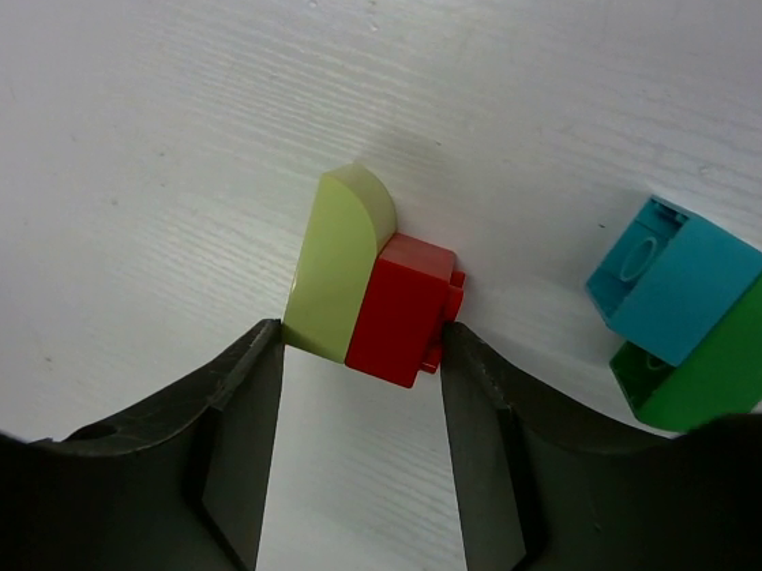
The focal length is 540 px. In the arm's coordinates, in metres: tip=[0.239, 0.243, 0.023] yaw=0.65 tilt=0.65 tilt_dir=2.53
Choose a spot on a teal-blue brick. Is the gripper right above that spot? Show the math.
Teal-blue brick: pixel (675, 273)
Spot straight below the gripper: (360, 333)
Offset right in the image ≈ 0.074 m
Offset up in the image ≈ 0.024 m
Image right, in the arm's axes = (cos(yaw), sin(yaw)) = (cos(0.65), sin(0.65)) = (0.796, 0.605)
Image up, in the arm's axes = (-sin(yaw), cos(yaw)) = (-0.605, 0.796)
Move = offset right · image right + offset up · image up = 0.074 · (0.796, 0.605) + 0.024 · (-0.605, 0.796) = (0.044, 0.064) m
New position = tip + move = (0.239, 0.243) + (0.044, 0.064) = (0.283, 0.307) m
Distance to move = √(0.044² + 0.064²) = 0.078 m
Lined up (within 0.02 m)? 0.078 ≥ 0.02, so no
